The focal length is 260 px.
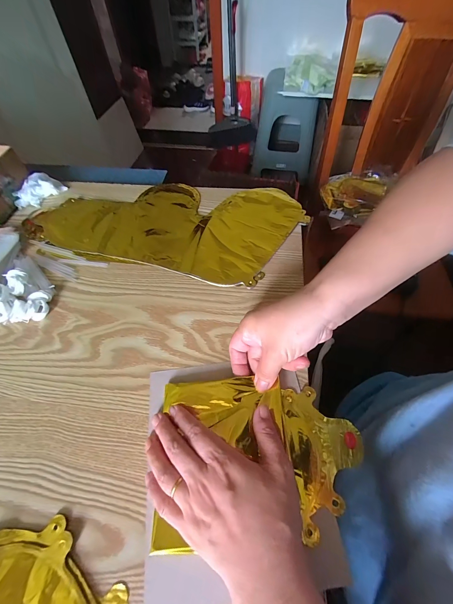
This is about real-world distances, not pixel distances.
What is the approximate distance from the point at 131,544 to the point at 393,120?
110.6cm

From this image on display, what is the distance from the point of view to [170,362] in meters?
0.31

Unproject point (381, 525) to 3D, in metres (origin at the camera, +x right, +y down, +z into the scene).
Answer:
(0.165, 0.238, 0.278)

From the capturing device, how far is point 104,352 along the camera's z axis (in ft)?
1.05

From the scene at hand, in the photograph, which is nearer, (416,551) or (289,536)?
(289,536)

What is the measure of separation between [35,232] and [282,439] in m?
0.49

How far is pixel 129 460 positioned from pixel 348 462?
0.21m

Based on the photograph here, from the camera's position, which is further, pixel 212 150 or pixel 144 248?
pixel 212 150

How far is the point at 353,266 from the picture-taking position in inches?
9.06

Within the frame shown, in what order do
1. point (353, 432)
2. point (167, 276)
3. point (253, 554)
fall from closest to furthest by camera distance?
point (253, 554)
point (353, 432)
point (167, 276)

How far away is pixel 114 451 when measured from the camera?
26.3cm

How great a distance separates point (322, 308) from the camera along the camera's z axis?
0.736ft

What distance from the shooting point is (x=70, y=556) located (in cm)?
22.0

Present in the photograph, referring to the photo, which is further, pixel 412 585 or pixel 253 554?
pixel 412 585

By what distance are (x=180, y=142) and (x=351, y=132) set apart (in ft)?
4.50

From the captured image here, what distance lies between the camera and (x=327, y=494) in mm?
234

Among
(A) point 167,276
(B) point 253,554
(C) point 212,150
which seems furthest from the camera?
(C) point 212,150

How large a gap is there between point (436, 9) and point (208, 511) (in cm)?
108.3

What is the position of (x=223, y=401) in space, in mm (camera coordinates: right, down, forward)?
(-3, 104, 274)

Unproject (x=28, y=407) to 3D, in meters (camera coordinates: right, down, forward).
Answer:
(-0.220, 0.117, 0.289)

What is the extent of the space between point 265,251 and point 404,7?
0.77m

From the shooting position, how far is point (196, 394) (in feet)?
0.91

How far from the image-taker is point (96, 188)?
0.51m
